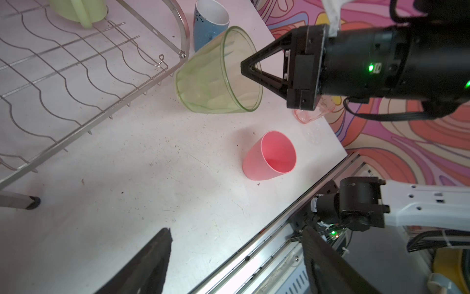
<question>Judging by the camera image, is 'the gripper is not to the left of the opaque pink tumbler' false or true?</question>
<answer>False</answer>
<question>Trimming the image upward from its lower edge, which of the pale-green mug or the opaque pink tumbler is the first to be trimmed off?</question>
<answer>The opaque pink tumbler</answer>
<question>A graduated filter darkens the photo progressively toward its bottom edge. Which of the pale-green mug or the opaque pink tumbler gets darkened more?</question>
<answer>The opaque pink tumbler</answer>
<question>If the image is cropped to the columns between its right edge and the pale-green mug's center, is the opaque pink tumbler's center inside the crop?</question>
<answer>Yes</answer>
<question>Relative to the pale-green mug, which way, left or right in the camera view, is the gripper's sideways misalignment?</question>
<answer>Right</answer>
<question>Is the dish rack at (x=74, y=72)'s pixel x-coordinate less than half the image width?</question>
<answer>Yes</answer>
